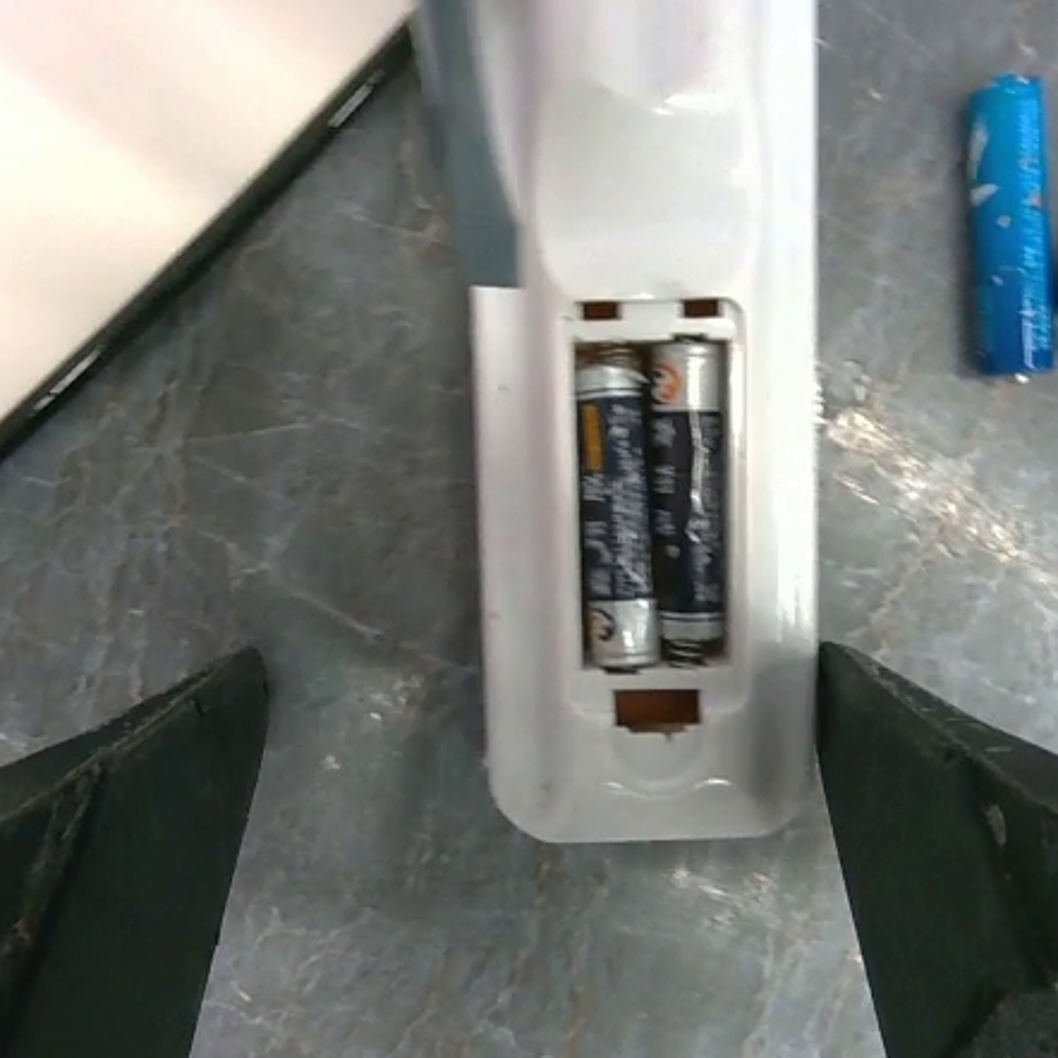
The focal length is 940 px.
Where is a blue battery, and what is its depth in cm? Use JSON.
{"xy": [1006, 111], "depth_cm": 13.3}
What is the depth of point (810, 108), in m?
0.123
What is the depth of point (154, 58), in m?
0.131
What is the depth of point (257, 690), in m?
0.146
